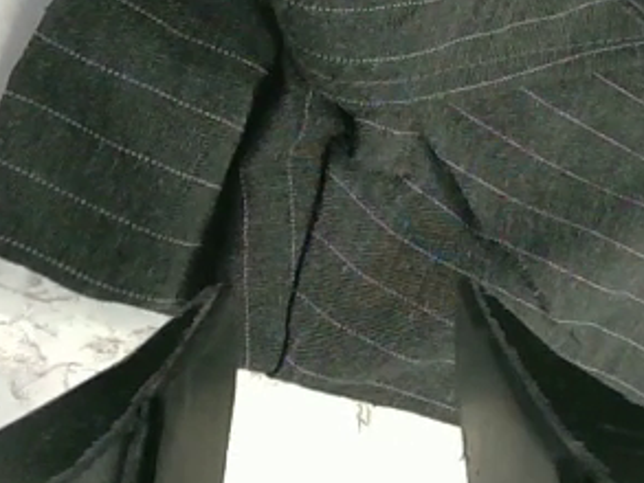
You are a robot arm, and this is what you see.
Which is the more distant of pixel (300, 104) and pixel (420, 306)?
pixel (420, 306)
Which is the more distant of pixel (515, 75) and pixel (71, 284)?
pixel (515, 75)
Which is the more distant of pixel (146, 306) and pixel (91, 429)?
pixel (146, 306)
